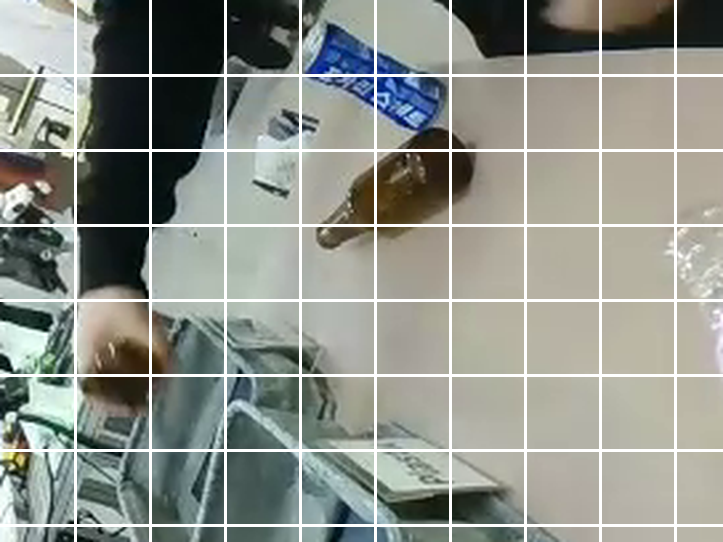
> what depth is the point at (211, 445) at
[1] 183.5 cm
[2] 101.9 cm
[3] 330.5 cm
[2] 101.9 cm
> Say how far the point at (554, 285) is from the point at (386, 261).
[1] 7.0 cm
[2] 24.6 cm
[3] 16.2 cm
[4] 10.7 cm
[2] 24.6 cm
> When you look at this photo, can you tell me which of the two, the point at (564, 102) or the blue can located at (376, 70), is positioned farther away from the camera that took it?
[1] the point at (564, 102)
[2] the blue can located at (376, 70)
[2] the blue can located at (376, 70)
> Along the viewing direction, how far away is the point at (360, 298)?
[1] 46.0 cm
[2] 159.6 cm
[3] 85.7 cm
[3] 85.7 cm
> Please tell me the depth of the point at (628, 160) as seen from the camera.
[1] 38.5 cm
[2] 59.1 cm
[2] 59.1 cm
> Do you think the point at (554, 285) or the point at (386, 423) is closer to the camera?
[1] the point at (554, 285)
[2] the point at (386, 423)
[1] the point at (554, 285)
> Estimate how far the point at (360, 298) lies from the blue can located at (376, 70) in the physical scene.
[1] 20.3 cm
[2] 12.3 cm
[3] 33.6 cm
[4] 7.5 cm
[1] 20.3 cm
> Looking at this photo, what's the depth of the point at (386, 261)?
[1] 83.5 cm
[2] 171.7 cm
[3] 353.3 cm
[1] 83.5 cm
